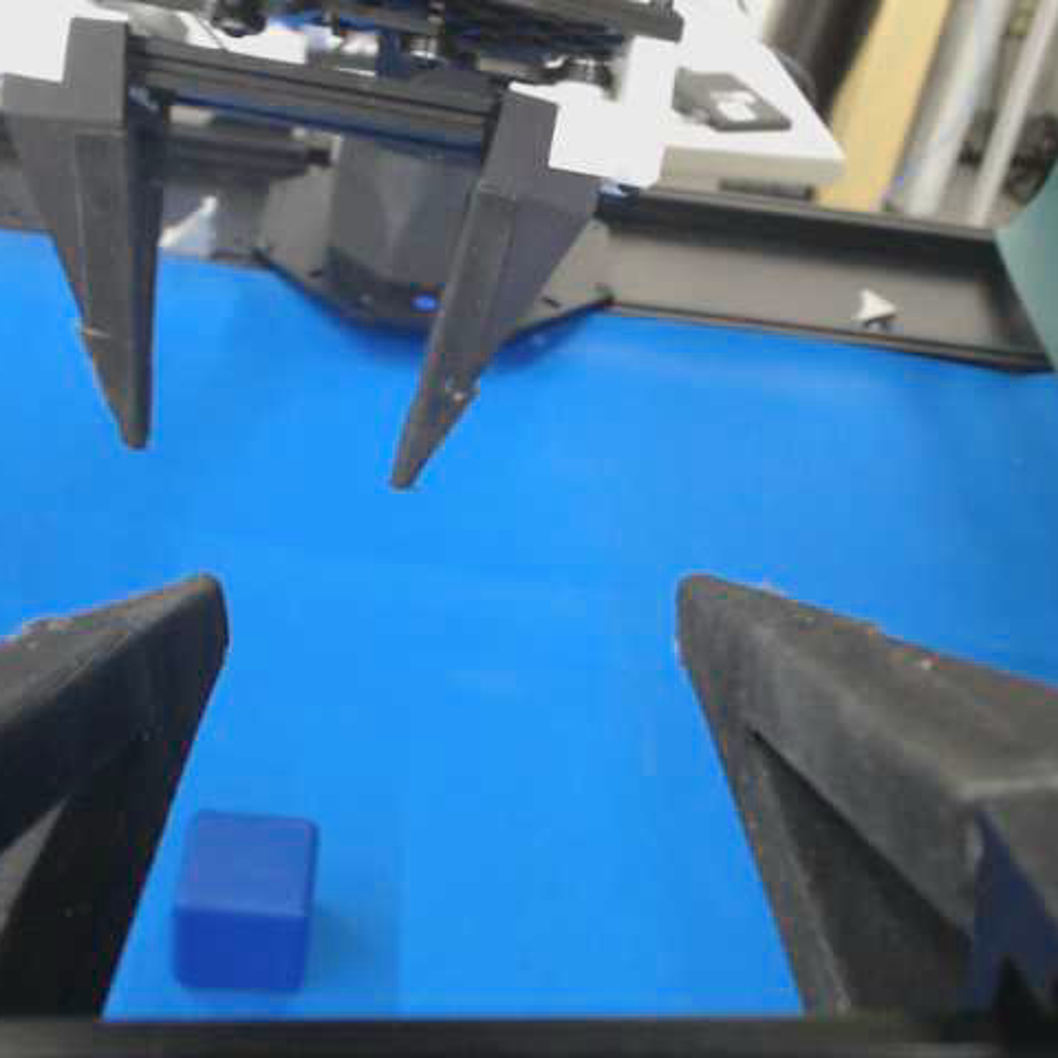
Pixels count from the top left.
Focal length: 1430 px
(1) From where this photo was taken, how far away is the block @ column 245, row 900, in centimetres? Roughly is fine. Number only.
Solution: 41
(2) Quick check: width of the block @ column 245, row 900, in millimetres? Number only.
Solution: 38
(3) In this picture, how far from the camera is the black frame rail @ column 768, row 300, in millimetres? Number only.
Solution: 823
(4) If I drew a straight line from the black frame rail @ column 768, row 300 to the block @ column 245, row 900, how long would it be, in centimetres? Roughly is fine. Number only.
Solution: 53
